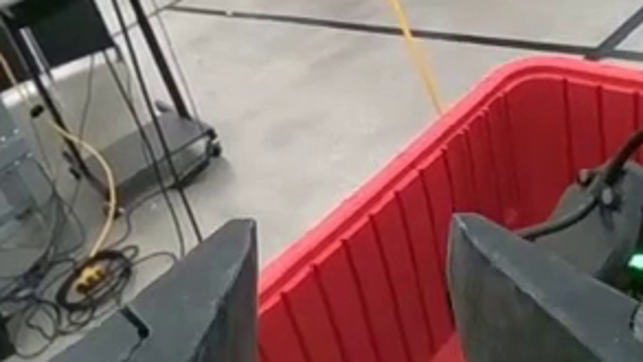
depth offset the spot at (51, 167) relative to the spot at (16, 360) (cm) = 69
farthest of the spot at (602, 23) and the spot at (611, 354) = spot at (602, 23)
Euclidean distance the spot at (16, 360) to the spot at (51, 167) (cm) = 95
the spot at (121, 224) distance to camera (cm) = 285
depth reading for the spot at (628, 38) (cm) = 295
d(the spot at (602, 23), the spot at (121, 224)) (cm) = 223
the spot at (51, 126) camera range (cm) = 309
